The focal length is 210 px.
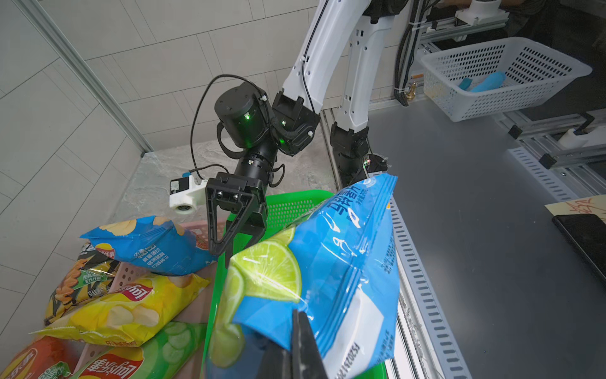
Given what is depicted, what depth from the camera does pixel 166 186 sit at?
701 mm

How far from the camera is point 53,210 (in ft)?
1.746

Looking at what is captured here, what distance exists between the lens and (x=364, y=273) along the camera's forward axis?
108 mm

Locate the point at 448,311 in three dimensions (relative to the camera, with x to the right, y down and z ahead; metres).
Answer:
(0.278, 0.197, 0.385)

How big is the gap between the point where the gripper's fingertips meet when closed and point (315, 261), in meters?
0.024

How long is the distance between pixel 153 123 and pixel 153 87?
134mm

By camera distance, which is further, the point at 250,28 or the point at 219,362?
the point at 250,28

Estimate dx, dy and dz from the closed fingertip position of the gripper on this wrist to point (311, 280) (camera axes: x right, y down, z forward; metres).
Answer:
(0.007, -0.014, 0.003)

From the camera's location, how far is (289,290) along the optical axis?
0.304 feet

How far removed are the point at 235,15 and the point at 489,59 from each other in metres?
0.849

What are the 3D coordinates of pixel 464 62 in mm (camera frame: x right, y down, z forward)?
(584, -435, 733)

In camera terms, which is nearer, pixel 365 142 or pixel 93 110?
pixel 365 142

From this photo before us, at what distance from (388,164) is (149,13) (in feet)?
2.470

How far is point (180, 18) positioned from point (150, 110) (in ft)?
1.029

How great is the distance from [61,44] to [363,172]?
88.0 cm

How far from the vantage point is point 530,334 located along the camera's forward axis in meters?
0.349

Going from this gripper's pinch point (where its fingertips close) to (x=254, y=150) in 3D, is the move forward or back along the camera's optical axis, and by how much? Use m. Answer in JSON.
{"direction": "forward", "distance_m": 0.226}

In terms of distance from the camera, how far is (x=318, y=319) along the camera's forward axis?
90mm

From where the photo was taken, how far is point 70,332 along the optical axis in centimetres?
31.0

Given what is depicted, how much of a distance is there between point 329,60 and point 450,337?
1.541ft

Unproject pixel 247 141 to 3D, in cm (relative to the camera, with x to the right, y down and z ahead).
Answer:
(-7.1, -7.5, 31.0)

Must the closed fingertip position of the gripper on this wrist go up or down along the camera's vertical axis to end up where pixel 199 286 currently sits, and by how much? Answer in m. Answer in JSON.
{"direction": "down", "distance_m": 0.131}

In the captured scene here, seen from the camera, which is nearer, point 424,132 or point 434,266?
point 434,266

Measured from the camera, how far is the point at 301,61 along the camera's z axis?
314mm

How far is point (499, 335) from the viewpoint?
1.163ft

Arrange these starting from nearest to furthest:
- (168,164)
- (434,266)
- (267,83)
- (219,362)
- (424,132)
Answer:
(219,362) < (434,266) < (424,132) < (267,83) < (168,164)

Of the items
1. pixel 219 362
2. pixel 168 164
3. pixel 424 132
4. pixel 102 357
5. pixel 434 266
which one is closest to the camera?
pixel 219 362
